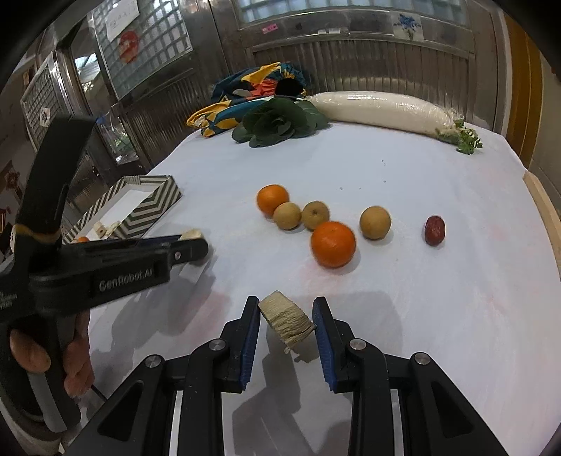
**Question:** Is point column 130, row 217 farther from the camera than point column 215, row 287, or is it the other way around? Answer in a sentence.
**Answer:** Comparing point column 130, row 217 with point column 215, row 287, the object at greater depth is point column 130, row 217.

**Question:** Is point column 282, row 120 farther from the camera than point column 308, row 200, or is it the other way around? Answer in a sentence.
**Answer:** Comparing point column 282, row 120 with point column 308, row 200, the object at greater depth is point column 282, row 120.

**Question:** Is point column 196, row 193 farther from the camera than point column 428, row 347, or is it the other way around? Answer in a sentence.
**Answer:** Comparing point column 196, row 193 with point column 428, row 347, the object at greater depth is point column 196, row 193.

